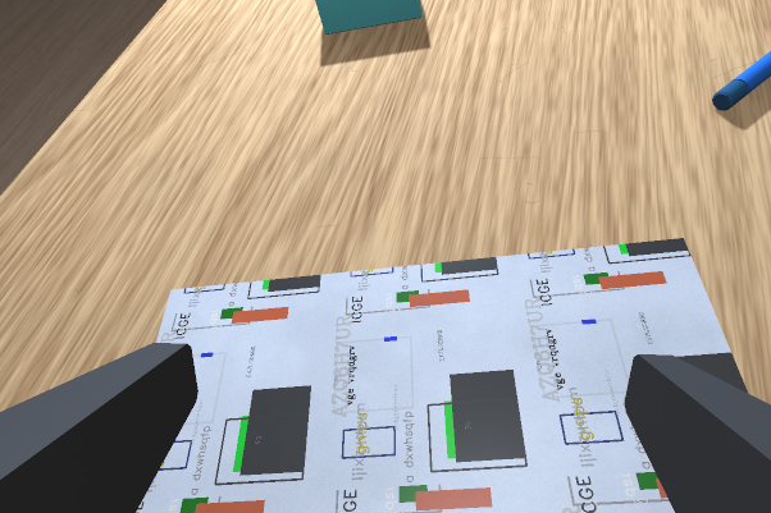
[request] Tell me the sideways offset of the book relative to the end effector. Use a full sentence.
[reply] The horizontal offset in the image from the tool tip to the book is 0.4 centimeters right.
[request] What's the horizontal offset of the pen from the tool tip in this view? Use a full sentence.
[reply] Lining my fingers up with the pen takes a sideways move of 17.4 centimeters right.
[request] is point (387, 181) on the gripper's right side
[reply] no
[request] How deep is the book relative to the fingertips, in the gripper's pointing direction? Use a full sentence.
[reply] Counting only the direction the gripper points, the book is ahead of the jaw tips by 5.5 centimeters.
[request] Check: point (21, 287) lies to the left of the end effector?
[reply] yes
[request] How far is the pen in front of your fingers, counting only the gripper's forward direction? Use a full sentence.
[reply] The fingertips would come level with the pen after a forward move of 18.4 centimeters.
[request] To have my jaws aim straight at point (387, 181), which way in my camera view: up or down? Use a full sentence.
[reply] To point straight at point (387, 181), the robot's hand shifts in its camera picture up.
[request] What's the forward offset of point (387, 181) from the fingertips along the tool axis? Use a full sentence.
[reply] The approach depth from the fingertips to point (387, 181) is about 16.7 centimeters.
